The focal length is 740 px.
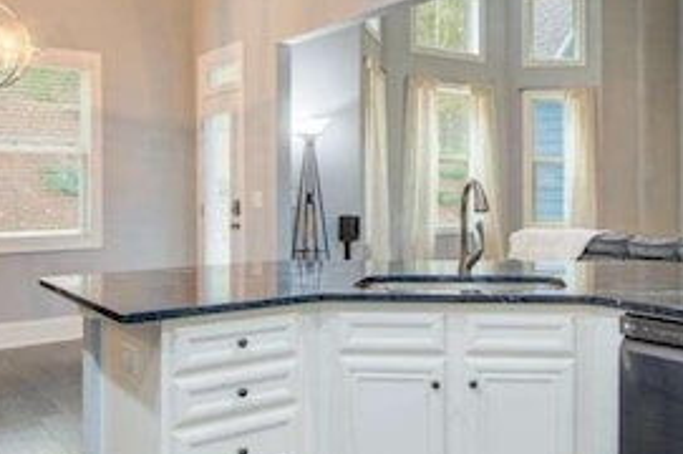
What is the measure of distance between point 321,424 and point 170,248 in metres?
4.81

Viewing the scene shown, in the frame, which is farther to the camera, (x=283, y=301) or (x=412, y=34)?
(x=412, y=34)

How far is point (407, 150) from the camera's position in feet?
25.0

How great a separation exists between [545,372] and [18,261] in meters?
5.22

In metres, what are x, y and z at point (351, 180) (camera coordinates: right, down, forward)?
(0.13, -0.43, 6.69)

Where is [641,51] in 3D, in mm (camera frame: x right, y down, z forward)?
(3661, -2133, 8420)

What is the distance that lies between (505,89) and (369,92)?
222 cm

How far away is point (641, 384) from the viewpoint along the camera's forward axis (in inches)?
87.1

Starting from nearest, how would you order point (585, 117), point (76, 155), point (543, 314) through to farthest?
1. point (543, 314)
2. point (76, 155)
3. point (585, 117)

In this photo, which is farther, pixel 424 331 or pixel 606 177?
pixel 606 177

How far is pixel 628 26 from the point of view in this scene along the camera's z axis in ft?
27.4

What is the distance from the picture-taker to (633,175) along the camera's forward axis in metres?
8.39

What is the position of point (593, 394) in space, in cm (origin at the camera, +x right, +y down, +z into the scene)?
(85, 56, 240)

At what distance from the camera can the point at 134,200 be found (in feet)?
23.0

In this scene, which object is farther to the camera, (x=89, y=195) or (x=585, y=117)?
(x=585, y=117)

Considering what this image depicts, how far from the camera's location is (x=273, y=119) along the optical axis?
553 cm

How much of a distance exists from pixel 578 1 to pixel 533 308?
6887 mm

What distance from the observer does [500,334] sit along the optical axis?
8.18 ft

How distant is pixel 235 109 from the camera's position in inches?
243

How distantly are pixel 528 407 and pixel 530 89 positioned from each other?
6.52 metres

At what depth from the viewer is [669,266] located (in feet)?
10.3

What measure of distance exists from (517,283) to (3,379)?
3994mm

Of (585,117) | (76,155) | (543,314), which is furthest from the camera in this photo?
(585,117)
